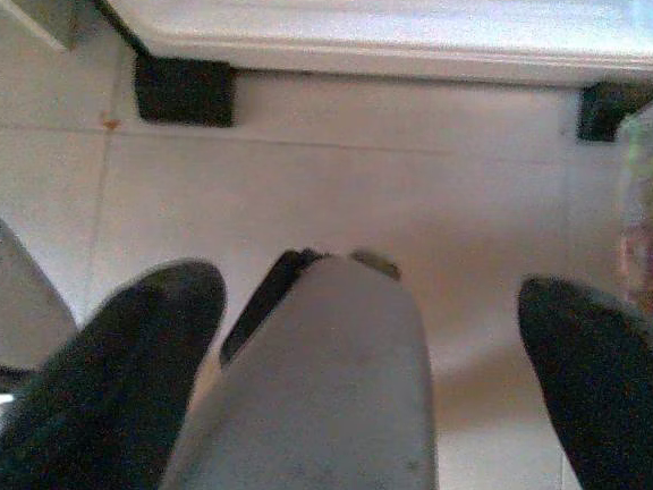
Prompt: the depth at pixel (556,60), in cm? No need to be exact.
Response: 47 cm

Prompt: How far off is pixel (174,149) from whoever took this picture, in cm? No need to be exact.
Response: 56 cm

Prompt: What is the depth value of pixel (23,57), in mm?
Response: 567 mm

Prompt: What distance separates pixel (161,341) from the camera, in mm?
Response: 72 mm

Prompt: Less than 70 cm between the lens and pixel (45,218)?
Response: Yes

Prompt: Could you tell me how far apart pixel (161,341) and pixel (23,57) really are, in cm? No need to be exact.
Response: 65 cm

